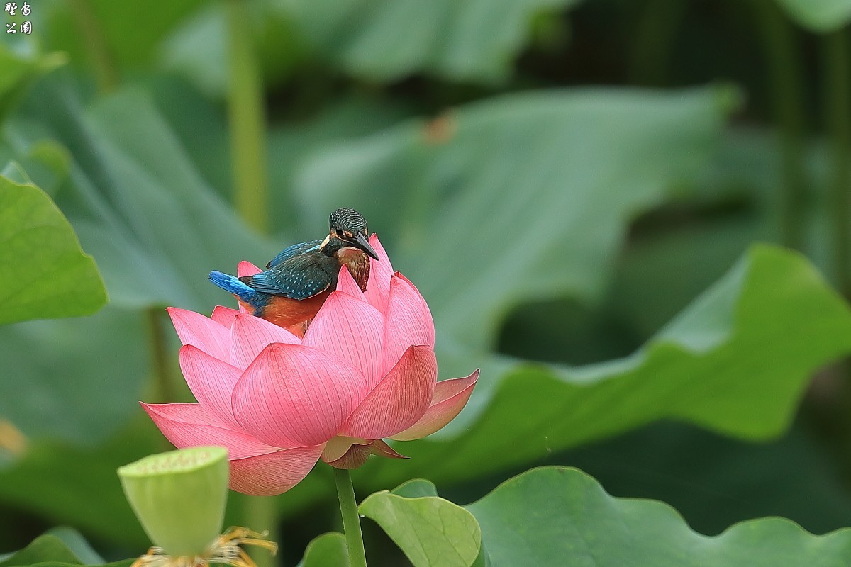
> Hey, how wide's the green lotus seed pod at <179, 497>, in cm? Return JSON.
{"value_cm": 4.8}
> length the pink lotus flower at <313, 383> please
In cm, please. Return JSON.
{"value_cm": 16.7}
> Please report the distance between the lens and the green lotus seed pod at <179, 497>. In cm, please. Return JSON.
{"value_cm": 67.2}
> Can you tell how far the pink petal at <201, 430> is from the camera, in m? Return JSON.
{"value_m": 0.760}
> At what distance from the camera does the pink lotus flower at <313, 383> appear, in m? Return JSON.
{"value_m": 0.732}
